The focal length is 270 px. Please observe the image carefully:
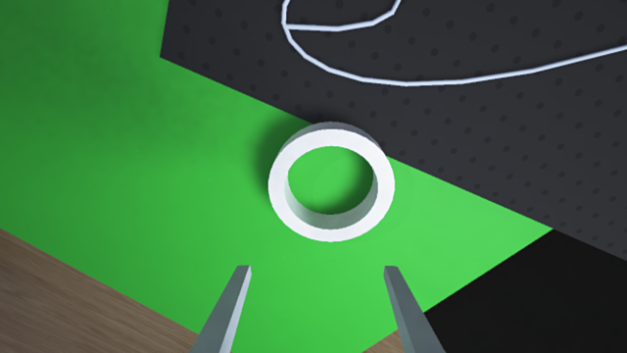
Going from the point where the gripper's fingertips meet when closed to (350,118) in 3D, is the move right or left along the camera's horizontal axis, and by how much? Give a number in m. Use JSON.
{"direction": "right", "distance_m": 0.028}

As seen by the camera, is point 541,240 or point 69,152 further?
point 541,240

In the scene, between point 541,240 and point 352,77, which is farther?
point 541,240

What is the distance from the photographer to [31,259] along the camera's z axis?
1298mm

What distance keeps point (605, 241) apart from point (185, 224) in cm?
40.6

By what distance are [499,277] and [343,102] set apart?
0.62 m

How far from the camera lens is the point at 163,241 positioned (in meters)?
0.28

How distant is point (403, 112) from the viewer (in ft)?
0.70

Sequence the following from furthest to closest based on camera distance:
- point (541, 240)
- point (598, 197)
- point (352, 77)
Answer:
point (541, 240), point (598, 197), point (352, 77)

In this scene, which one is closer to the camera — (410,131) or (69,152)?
(410,131)

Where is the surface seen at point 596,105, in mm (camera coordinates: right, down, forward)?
(216, -54, 205)

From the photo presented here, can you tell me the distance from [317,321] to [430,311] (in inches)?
19.57

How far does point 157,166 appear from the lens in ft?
0.79

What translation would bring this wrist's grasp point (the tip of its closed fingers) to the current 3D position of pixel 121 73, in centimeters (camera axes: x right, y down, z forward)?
(-15.2, -12.9, 7.1)

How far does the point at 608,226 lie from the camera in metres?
0.25

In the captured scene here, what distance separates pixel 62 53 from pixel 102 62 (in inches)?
1.19

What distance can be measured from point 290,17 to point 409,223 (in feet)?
0.66

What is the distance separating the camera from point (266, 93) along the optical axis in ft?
0.69

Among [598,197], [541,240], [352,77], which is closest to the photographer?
[352,77]

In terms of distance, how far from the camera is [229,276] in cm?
29.4

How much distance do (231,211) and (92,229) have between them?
0.15 m

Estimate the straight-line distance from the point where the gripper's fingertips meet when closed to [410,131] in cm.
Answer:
14.0

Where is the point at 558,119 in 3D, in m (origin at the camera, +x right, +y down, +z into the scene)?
(0.192, -0.045, 0.210)

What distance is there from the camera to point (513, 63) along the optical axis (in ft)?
0.64

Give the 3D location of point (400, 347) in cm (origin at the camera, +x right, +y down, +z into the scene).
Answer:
(47.4, 93.5, 146.5)

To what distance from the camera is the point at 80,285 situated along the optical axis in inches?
53.57

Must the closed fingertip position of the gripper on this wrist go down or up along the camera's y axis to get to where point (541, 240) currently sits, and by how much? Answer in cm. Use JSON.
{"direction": "down", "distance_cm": 9.0}
